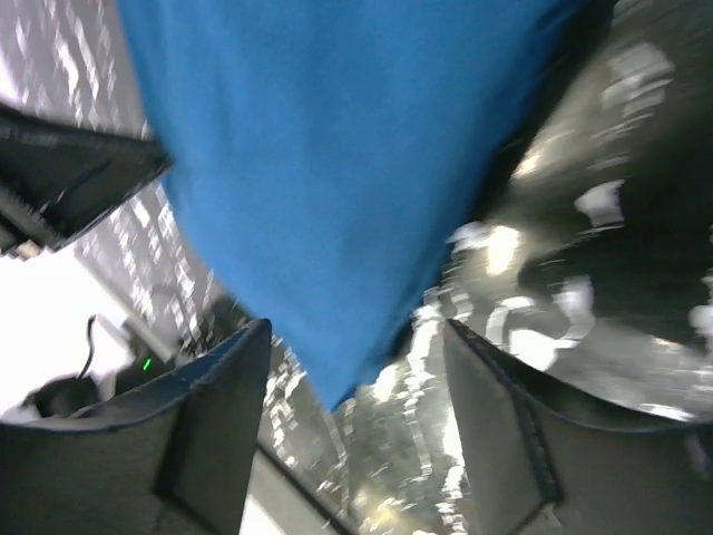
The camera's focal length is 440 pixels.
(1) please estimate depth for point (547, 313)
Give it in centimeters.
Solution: ~15.1 cm
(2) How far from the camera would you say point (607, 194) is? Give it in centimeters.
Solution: ~12.2 cm
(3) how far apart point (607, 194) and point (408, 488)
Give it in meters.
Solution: ~0.216 m
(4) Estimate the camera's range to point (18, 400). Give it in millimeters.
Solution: ~764 mm
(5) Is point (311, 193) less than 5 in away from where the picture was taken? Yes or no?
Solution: no
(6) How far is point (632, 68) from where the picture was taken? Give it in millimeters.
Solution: ~107 mm
